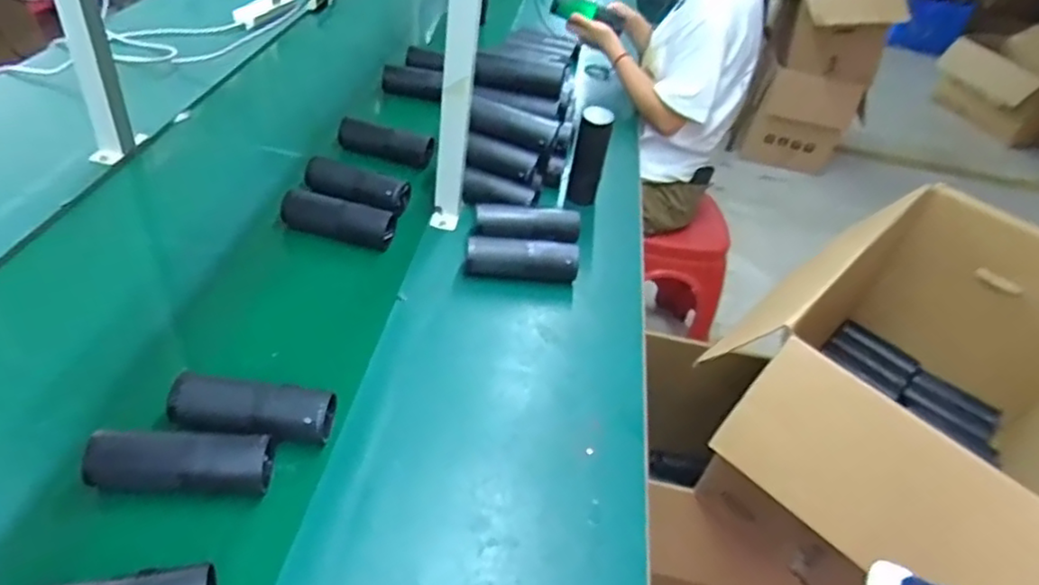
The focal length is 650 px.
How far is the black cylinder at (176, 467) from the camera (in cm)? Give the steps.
Edge pixels: (82, 461), (272, 464)
Real size: about 18.2 cm
Apparent size = sqrt((272 - 82)^2 + (464 - 461)^2) = 190 px
Depth = focal length * real size / apparent size = 650 * 18.2 / 190 = 62.3 cm
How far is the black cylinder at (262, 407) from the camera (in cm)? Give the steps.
Edge pixels: (167, 397), (333, 419)
Real size: about 17.7 cm
Apparent size = sqrt((333 - 167)^2 + (419 - 397)^2) = 167 px
Depth = focal length * real size / apparent size = 650 * 17.7 / 167 = 68.9 cm
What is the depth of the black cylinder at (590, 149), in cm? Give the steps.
Edge pixels: (600, 106), (578, 205)
Real size: about 16.9 cm
Apparent size = sqrt((600 - 578)^2 + (205 - 106)^2) = 101 px
Depth = focal length * real size / apparent size = 650 * 16.9 / 101 = 108.8 cm
